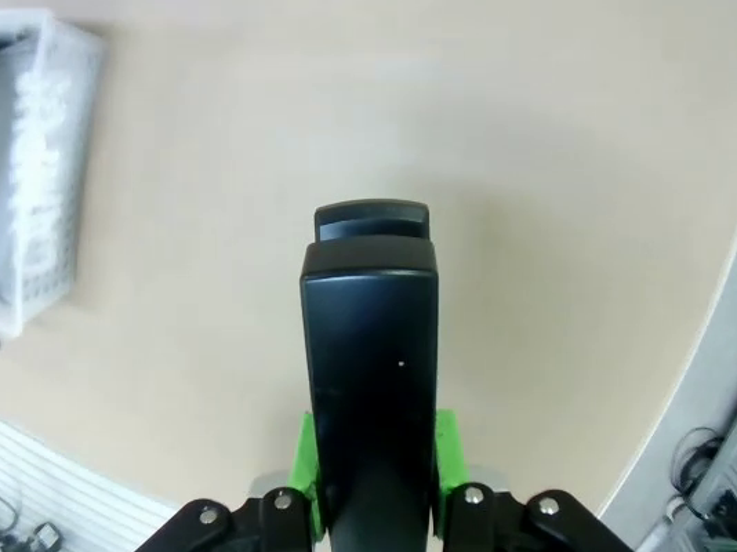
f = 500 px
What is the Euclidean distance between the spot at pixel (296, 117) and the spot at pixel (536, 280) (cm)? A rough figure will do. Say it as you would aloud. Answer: Eighteen centimetres
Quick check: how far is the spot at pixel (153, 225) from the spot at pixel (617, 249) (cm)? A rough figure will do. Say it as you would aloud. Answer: Thirty-one centimetres
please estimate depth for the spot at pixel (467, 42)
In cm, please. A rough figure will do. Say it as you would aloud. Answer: Twenty-seven centimetres
